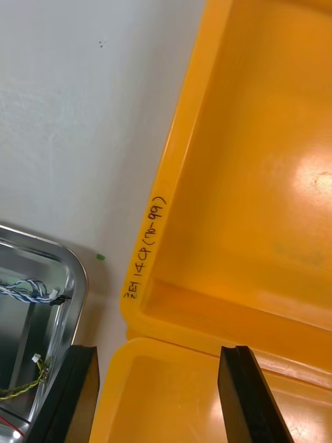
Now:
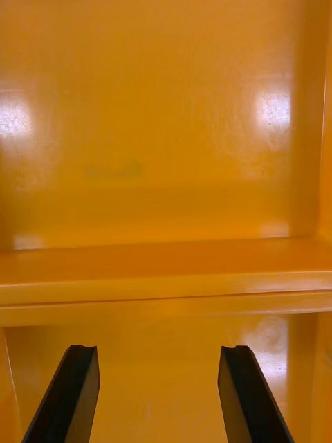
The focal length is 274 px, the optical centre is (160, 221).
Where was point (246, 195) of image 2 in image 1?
out of view
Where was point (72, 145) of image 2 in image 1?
[274, 221]
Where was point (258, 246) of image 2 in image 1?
out of view
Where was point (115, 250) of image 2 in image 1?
[275, 321]
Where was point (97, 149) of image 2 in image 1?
[294, 231]
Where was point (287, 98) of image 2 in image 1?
out of view
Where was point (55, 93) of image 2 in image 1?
[281, 174]
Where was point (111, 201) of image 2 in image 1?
[284, 277]
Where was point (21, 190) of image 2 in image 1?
[212, 241]
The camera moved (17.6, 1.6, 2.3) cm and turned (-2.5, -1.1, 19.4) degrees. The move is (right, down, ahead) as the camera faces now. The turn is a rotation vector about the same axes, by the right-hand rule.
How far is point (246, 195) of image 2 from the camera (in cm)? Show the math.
Same point in image 1: out of view, so can't triangulate
Depth ≈ 23.6 cm
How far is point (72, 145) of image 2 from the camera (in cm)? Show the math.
Same point in image 1: (274, 221)
Lens distortion: small
Without the rotation = (274, 221) rotated by (2.5, 1.1, -19.4) degrees = (272, 170)
Shift in x = 272 - 72 = 200 px
Pixels from centre = 272 - 160 = 112 px
Depth = (focal length * move right - pixels from centre * move ahead) / shift = (274 * 17.6 - 112 * 2.3) / 200 = (4822.4 - 257.6) / 200 = 4564.8 / 200 = 22.8 cm
